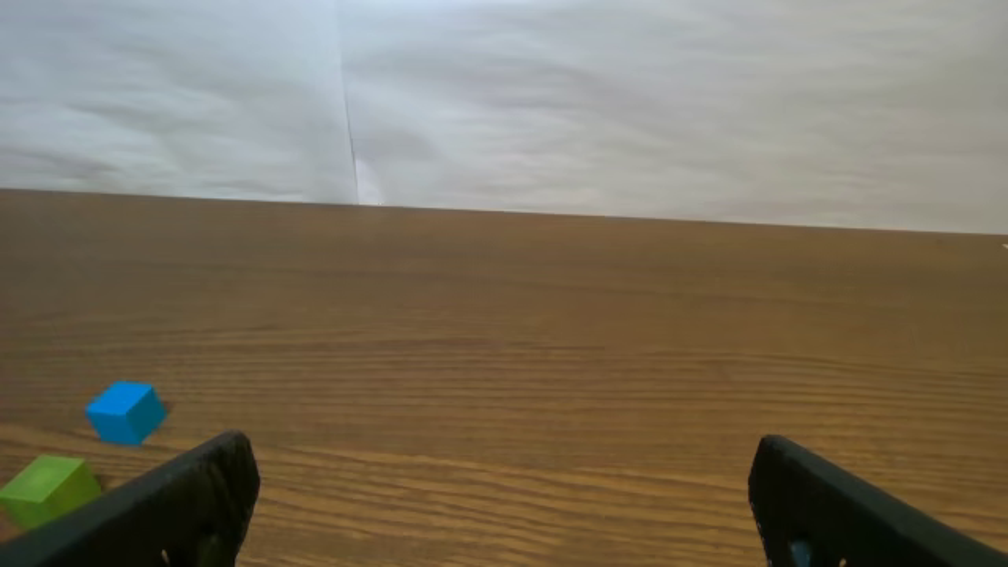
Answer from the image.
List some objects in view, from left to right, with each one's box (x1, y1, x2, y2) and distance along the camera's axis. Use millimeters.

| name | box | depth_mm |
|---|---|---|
| green cube | [0, 455, 101, 529] | 259 |
| blue cube | [87, 381, 165, 446] | 307 |

